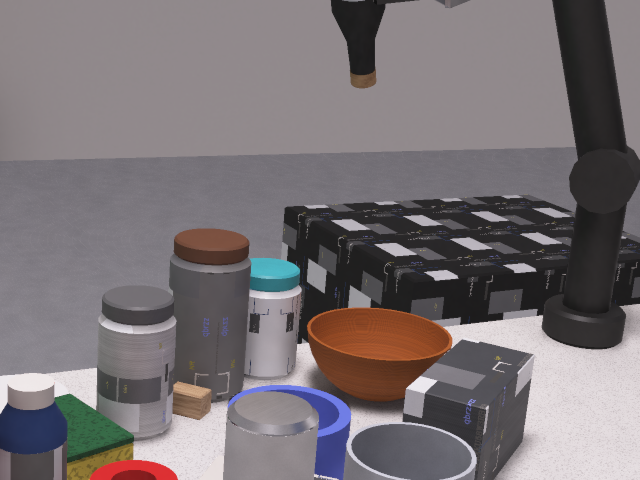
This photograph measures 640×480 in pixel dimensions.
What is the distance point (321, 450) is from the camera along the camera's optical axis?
30.63 inches

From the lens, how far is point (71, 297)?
134.74 inches

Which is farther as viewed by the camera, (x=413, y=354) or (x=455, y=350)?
(x=413, y=354)

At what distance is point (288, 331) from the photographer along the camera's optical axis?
3.195 feet

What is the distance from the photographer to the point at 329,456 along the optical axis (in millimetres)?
785

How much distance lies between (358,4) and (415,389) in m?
0.51

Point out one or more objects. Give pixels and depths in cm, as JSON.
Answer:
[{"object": "bowl", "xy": [375, 342], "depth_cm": 102.9}, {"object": "jar", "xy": [272, 319], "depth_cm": 96.1}]

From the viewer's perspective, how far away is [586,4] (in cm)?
106.4

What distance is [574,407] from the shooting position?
97.9 centimetres

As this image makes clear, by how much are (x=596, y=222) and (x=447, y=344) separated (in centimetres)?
24.7

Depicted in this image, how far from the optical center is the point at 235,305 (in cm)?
90.5

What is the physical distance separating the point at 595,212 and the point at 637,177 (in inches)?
2.27

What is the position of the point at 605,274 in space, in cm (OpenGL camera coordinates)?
(30.0, -3.6, -112.3)

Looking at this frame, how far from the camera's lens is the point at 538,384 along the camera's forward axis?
1.02 metres

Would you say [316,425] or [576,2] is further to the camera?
[576,2]

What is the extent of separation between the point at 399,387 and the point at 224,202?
3888 millimetres

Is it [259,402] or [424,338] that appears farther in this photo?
[424,338]

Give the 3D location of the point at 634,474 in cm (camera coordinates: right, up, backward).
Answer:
(25.4, -18.9, -86.0)
